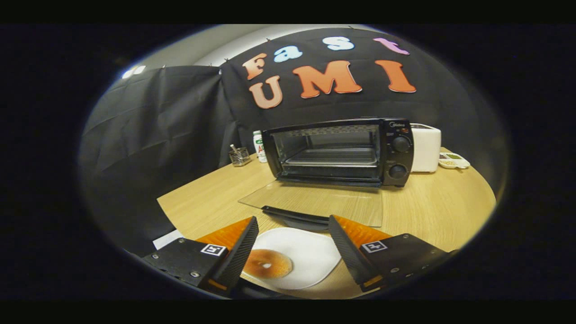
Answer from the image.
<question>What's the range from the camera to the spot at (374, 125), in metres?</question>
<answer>approx. 0.245 m</answer>
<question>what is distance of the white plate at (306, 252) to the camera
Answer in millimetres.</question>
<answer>approx. 186 mm</answer>
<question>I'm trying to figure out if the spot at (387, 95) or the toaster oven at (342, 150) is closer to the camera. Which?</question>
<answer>the toaster oven at (342, 150)</answer>
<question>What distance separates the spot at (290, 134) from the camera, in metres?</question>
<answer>approx. 0.360 m</answer>
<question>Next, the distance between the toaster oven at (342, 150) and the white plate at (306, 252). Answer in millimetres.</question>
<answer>approx. 357 mm</answer>
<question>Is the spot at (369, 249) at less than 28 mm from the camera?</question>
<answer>no</answer>
